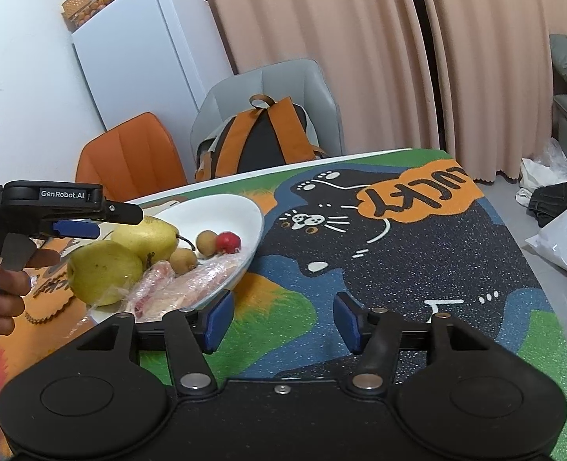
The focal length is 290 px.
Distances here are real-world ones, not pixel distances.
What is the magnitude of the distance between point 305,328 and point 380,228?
129mm

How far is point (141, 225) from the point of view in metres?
0.288

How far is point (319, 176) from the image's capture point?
0.410 m

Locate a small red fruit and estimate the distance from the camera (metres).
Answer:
(229,242), 0.285 metres

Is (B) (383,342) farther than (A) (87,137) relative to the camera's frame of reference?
No

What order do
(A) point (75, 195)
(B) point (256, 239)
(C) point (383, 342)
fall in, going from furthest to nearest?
(B) point (256, 239)
(A) point (75, 195)
(C) point (383, 342)

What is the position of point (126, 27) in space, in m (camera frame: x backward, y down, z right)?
(-0.838, -0.812, -0.633)

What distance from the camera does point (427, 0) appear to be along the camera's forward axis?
0.935 m

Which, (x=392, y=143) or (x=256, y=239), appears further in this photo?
(x=392, y=143)

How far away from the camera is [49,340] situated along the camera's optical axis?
0.264 metres

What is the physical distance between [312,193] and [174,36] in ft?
3.157

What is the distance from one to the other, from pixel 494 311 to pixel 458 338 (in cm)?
13.0

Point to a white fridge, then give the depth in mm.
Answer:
(148, 57), 922 mm

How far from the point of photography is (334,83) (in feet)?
4.306

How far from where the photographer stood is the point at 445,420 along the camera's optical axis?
0.133 feet

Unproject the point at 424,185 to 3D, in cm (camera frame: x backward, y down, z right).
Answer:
(-31.6, -5.3, 16.7)

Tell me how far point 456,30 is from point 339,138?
104.9cm

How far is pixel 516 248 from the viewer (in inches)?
7.71

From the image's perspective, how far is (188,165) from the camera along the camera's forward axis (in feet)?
3.659

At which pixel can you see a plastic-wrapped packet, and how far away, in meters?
(180,285), 0.224 meters

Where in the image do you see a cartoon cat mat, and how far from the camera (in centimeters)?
(391,250), 24.8 centimeters
